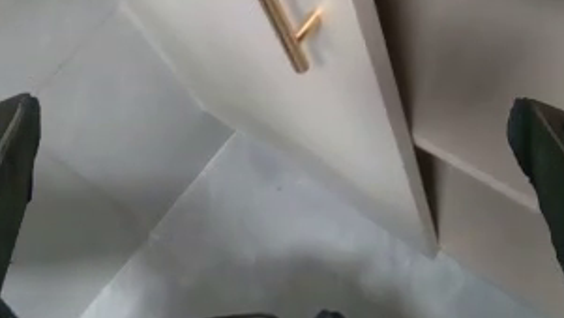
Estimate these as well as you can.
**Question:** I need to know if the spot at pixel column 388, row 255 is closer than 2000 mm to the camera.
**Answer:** Yes

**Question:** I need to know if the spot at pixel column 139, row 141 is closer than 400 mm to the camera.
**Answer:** No

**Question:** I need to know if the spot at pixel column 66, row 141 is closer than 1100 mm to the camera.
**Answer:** Yes

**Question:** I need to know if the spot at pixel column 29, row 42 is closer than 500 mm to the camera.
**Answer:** No

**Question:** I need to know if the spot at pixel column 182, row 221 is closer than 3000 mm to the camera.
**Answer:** Yes

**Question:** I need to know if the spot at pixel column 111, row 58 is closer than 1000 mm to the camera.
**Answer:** Yes

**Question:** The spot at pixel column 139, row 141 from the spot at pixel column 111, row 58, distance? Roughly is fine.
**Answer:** 157 mm

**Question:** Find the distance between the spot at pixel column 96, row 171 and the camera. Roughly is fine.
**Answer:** 861 mm

